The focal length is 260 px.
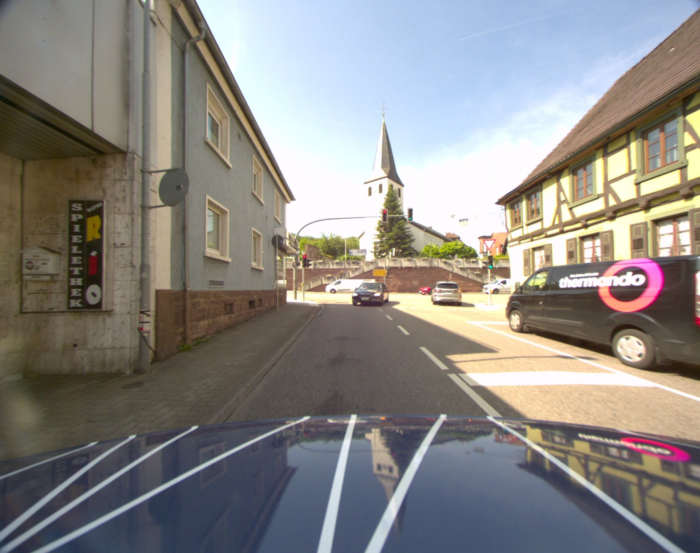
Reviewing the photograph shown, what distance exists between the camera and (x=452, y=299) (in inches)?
645

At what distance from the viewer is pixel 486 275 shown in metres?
40.3

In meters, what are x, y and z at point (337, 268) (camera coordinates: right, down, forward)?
(-1.97, -1.30, 42.85)

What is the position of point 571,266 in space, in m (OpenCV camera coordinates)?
(9.19, -0.40, 10.88)

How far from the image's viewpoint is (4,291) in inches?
131

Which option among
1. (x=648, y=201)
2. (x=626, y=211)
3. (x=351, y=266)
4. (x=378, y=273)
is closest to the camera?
(x=648, y=201)

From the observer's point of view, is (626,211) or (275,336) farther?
(626,211)

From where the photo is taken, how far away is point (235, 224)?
26.8 feet

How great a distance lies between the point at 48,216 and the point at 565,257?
15.1 m

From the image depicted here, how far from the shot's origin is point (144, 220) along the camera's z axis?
14.6 feet

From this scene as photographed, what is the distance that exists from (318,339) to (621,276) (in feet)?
22.2

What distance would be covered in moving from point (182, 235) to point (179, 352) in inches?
92.1

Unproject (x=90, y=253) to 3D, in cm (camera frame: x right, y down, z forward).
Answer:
(-332, -29, 345)

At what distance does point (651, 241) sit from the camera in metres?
7.89

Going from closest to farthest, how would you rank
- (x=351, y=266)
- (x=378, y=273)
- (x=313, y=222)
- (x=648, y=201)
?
(x=648, y=201) < (x=313, y=222) < (x=378, y=273) < (x=351, y=266)

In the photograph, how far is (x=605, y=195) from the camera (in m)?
9.22

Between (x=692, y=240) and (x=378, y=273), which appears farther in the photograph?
(x=378, y=273)

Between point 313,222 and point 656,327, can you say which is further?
point 313,222

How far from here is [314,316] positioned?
1137 cm

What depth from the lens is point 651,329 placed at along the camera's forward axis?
166 inches

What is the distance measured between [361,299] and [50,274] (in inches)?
551

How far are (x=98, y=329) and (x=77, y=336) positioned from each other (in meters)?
0.25

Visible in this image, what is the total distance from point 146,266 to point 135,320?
36.3 inches
